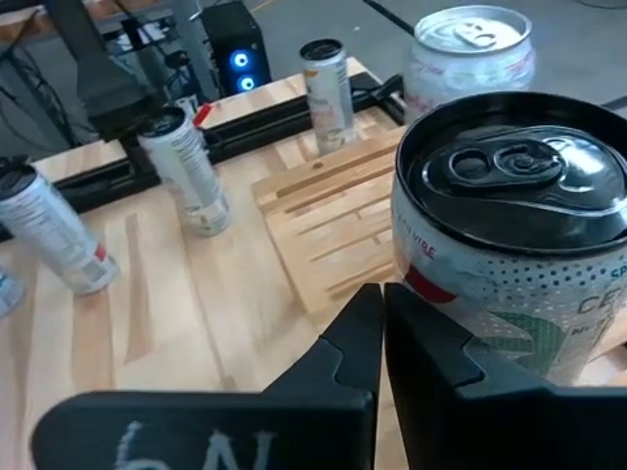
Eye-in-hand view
Q: Estimate, in the real 3D scene, the distance from pixel (221, 145) to pixel (474, 350).
A: 0.41 m
B: 0.64 m
C: 0.98 m
D: 1.52 m
A: B
Q: What's the camera depth reading for pixel (25, 355)?
A: 0.48 m
B: 0.82 m
A: A
Q: For this image, determine the depth of pixel (237, 312).
A: 0.32 m
B: 0.47 m
A: B
Q: Report the depth difference of pixel (77, 384) with respect to pixel (474, 350).
A: 0.25 m
B: 0.38 m
C: 0.17 m
A: B
Q: From this vantage point, how far off is pixel (591, 166)?
A: 0.16 m
B: 0.10 m
A: B
